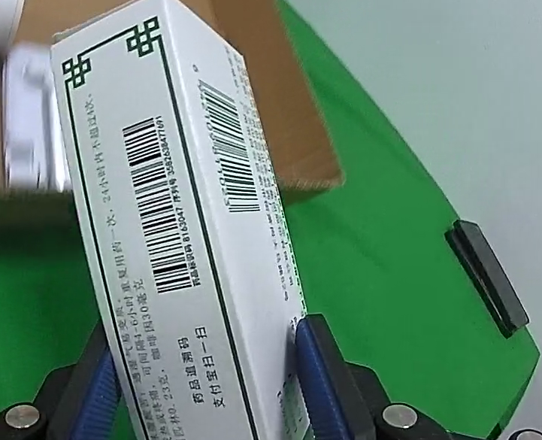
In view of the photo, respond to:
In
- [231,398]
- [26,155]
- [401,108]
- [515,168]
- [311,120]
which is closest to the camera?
[231,398]

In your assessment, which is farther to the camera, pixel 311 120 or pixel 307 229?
pixel 307 229

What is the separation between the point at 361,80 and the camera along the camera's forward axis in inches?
32.31

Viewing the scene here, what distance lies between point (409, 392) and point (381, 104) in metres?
0.561

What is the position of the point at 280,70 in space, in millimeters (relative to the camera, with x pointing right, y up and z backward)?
(9, 121, -361)

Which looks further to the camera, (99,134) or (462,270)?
(462,270)

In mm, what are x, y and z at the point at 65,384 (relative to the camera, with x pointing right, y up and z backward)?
(-42, -35, -85)

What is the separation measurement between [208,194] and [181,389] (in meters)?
0.044

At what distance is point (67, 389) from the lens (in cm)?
8.3

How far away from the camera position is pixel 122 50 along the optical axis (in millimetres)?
101

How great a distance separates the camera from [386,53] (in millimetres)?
781

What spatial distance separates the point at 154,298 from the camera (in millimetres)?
99

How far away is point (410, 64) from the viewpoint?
0.751 m

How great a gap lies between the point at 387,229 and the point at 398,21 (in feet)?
1.493

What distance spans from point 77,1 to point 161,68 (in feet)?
0.917

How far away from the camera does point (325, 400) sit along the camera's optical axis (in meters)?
0.089

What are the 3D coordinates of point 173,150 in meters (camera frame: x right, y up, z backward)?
(-0.021, 0.015, -0.098)

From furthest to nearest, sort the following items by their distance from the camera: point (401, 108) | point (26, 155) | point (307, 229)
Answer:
1. point (401, 108)
2. point (307, 229)
3. point (26, 155)

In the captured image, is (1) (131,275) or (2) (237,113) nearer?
(1) (131,275)

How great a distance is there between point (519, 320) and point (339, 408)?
59.6 cm

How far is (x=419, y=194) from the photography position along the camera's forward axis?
0.644m

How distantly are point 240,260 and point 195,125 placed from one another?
31 millimetres

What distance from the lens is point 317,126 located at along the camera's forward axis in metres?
0.341
